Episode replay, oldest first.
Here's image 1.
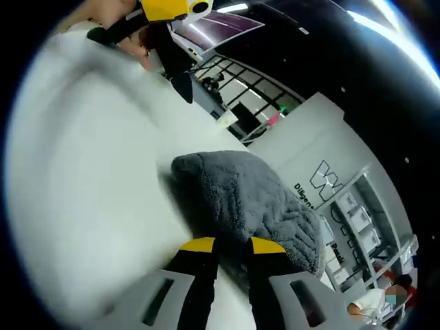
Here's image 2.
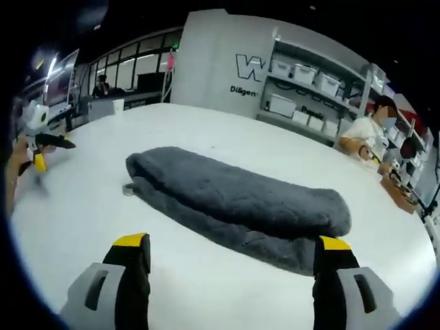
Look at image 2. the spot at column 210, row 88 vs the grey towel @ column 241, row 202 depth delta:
2050mm
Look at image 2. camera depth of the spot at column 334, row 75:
1535mm
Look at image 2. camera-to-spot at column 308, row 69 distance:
1261mm
